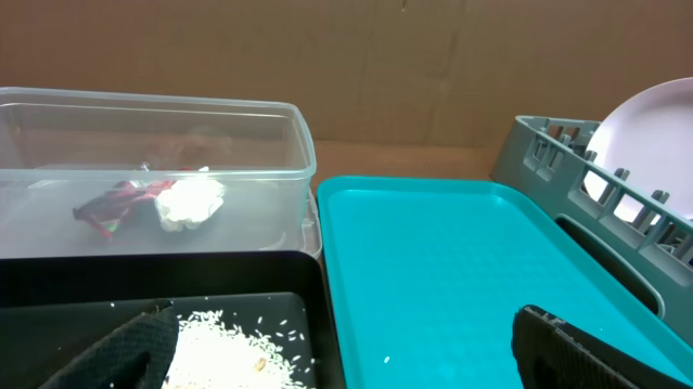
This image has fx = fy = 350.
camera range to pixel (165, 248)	31 cm.
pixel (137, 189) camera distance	27 cm.
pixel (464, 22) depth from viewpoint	57 cm.
